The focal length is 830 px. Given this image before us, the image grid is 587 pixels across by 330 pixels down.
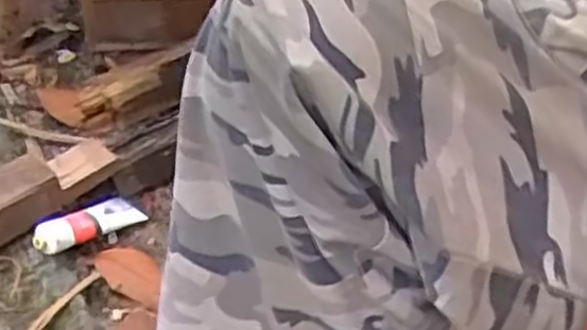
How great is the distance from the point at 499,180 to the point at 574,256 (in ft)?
0.166

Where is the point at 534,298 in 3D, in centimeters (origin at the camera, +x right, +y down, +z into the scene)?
(11.1, 6.1, 39.1)

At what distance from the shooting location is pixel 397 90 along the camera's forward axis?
36.7 cm

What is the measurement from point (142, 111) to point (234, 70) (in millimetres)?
614

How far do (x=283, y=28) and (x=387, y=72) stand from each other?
0.050m

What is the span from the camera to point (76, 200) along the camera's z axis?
0.903m

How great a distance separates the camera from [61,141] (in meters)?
1.024

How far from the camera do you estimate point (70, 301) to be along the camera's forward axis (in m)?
0.808

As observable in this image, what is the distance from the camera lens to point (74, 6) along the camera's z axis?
1279 mm

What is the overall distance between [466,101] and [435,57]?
24mm

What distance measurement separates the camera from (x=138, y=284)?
2.842 feet

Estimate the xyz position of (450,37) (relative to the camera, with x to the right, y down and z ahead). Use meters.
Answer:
(0.068, -0.056, 0.363)

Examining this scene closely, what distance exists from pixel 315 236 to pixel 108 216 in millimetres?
556

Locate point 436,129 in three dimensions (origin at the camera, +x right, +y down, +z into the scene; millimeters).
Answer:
(64, -16, 376)

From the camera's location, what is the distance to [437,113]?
373 mm

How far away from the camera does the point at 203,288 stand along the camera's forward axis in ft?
1.561

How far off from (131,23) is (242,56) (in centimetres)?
81.8

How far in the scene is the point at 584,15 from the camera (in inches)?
15.05

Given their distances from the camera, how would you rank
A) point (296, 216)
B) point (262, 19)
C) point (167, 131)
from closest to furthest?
point (262, 19) < point (296, 216) < point (167, 131)

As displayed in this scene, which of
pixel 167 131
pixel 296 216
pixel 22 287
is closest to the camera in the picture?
pixel 296 216

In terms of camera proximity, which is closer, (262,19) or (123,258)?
(262,19)

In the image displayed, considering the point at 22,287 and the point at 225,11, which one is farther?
the point at 22,287

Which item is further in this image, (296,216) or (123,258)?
(123,258)
